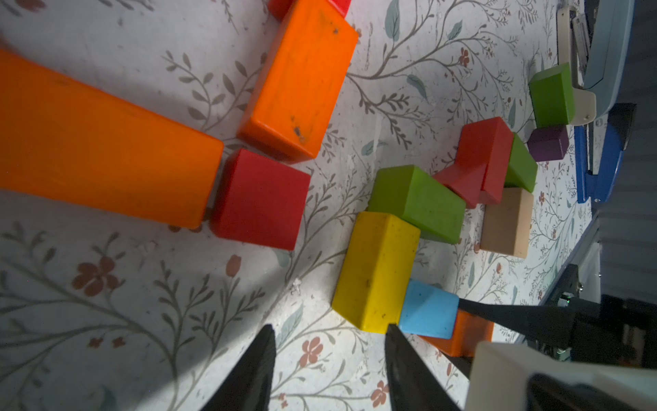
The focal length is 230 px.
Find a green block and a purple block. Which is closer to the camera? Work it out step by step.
Green block: at (409, 196), depth ≈ 12.7 cm
Purple block: at (548, 143), depth ≈ 27.0 cm
Depths: 12.7 < 27.0
Closer: green block
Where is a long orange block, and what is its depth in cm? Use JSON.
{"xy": [87, 150], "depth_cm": 6.0}
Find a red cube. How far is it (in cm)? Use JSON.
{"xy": [263, 189], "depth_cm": 8.5}
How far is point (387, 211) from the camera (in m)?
0.135
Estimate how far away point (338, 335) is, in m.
0.141
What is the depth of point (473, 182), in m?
0.167
